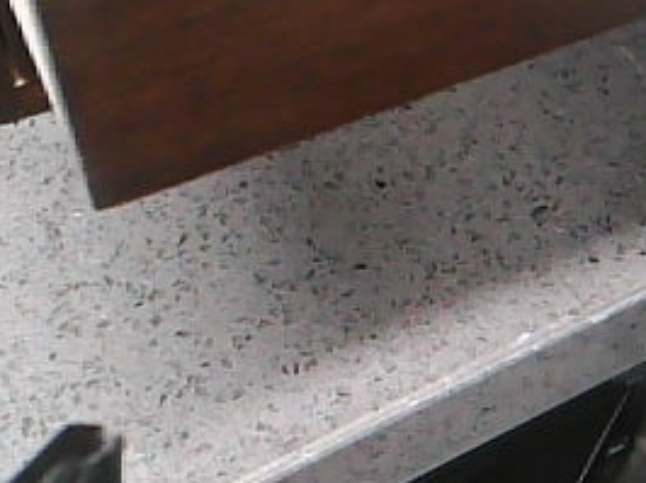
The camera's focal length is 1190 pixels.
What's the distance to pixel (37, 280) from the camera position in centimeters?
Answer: 29.7 cm.
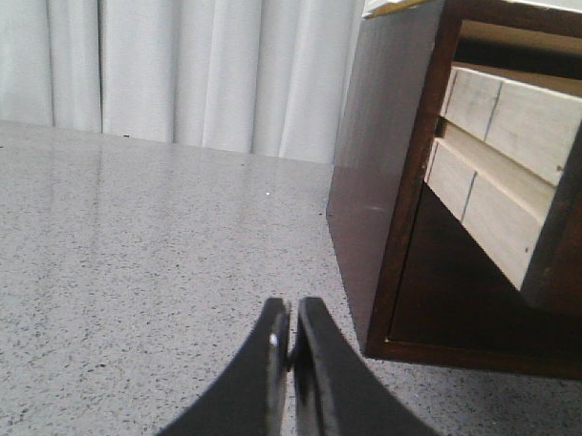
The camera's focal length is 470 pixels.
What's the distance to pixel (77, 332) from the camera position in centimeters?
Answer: 28.0 cm.
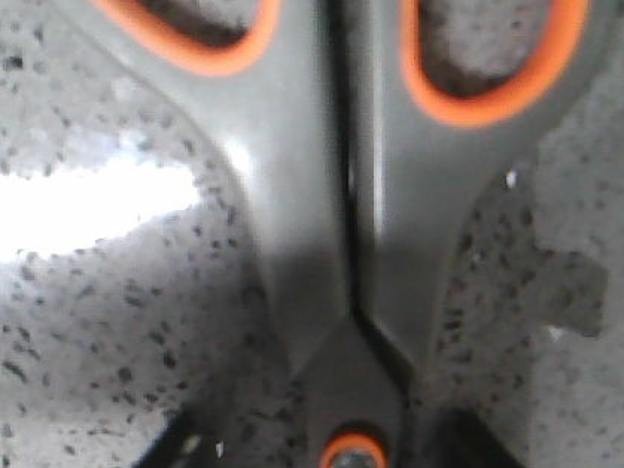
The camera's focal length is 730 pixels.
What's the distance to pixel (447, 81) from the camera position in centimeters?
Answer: 10.1 cm.
